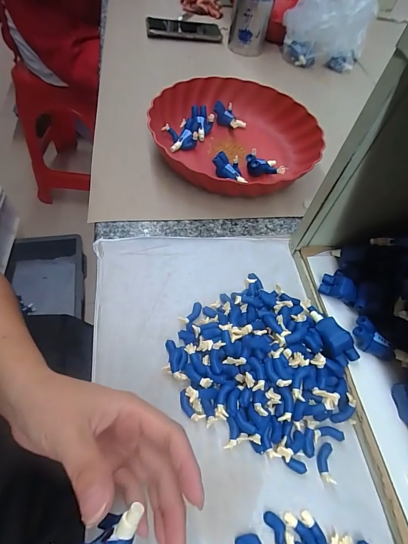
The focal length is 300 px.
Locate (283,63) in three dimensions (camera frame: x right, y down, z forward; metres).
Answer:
(0.172, -0.454, 0.655)

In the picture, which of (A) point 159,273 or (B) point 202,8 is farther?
(B) point 202,8

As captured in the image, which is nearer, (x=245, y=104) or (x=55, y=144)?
(x=245, y=104)

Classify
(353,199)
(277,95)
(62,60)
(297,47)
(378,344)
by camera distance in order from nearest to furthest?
1. (378,344)
2. (353,199)
3. (277,95)
4. (297,47)
5. (62,60)

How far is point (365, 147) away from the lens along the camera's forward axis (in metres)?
0.25

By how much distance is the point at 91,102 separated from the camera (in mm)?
953

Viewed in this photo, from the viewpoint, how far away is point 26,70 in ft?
3.13

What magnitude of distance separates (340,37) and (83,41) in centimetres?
64.0

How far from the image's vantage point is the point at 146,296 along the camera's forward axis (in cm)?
32.0

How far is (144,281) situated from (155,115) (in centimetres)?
25.1

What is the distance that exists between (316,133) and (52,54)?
2.770 feet

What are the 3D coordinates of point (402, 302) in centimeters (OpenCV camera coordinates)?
(19.5, 3.0, 29.2)

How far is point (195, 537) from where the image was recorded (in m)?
0.22

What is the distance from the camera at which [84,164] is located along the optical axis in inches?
57.34

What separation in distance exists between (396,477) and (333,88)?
75.3cm

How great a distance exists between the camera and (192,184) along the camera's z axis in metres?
0.40

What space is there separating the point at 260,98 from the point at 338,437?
50.0 centimetres

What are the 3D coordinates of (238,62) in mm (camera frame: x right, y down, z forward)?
(76, -457, 657)

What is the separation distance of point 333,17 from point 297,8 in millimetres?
91

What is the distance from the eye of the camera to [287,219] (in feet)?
1.30

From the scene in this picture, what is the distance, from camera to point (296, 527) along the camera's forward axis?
22.5 cm

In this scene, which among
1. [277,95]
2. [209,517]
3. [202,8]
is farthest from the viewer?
[202,8]
